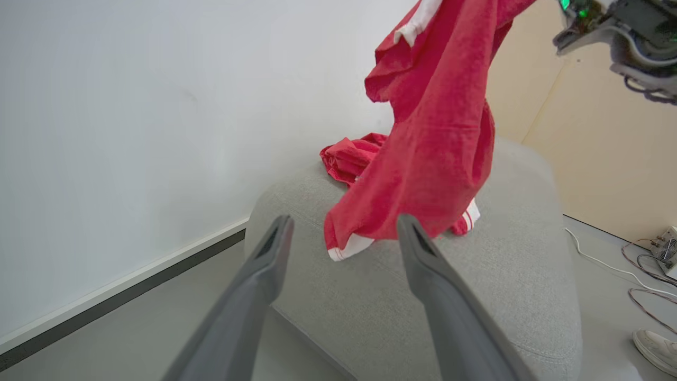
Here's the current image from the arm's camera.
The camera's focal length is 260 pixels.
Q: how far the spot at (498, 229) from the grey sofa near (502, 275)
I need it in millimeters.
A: Around 103 mm.
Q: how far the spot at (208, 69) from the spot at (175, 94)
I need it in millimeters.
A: Around 83 mm.
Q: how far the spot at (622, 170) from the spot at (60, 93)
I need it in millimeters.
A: Around 2084 mm.
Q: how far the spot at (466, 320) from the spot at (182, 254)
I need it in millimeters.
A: Around 720 mm.
